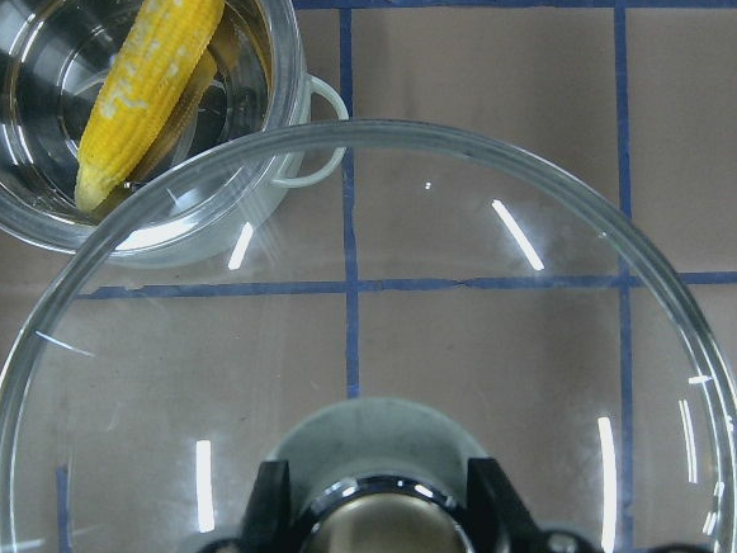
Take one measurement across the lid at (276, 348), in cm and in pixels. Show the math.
Physical size ≈ 23.5 cm
Endpoints: (10, 357), (710, 335)
Size in pixels = √((710 − 10)² + (357 − 335)²) = 700 px
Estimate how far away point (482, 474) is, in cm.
14.3
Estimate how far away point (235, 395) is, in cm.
50.1
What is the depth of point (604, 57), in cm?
51.1
